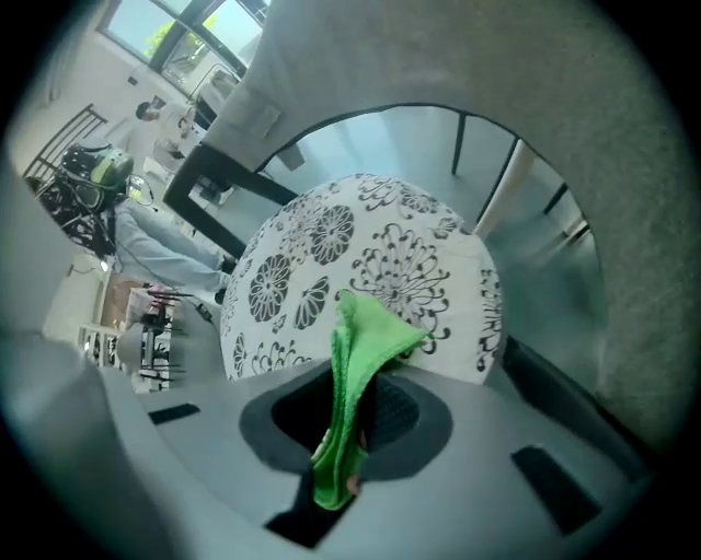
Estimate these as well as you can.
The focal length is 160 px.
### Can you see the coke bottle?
no

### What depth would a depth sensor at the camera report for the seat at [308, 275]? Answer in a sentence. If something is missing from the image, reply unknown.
In camera coordinates, the seat at [308, 275] has a depth of 21.2 cm.

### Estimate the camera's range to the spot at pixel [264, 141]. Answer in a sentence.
Looking through the camera, the spot at pixel [264, 141] is about 20.4 cm away.

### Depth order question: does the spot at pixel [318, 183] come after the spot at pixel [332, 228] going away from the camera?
yes

